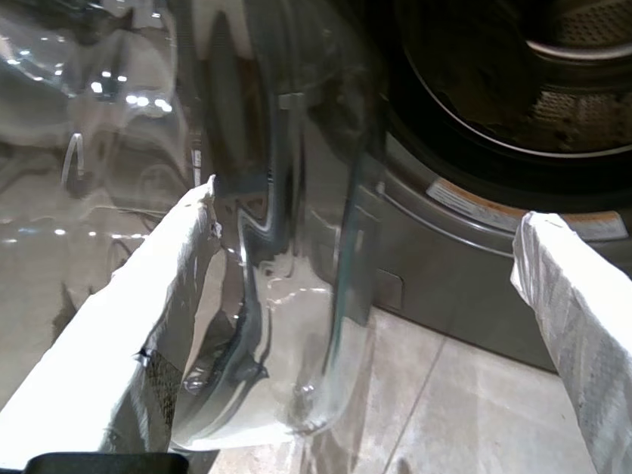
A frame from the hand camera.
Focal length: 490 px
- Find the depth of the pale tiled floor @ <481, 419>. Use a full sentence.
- The range from the camera to the pale tiled floor @ <481, 419> is 80.7 cm.
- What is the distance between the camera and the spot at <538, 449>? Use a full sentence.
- The photo places the spot at <538, 449> at a depth of 76.4 cm.
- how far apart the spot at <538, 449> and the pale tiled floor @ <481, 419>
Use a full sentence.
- The straight-line distance between the spot at <538, 449> and the pale tiled floor @ <481, 419> is 9.3 cm.
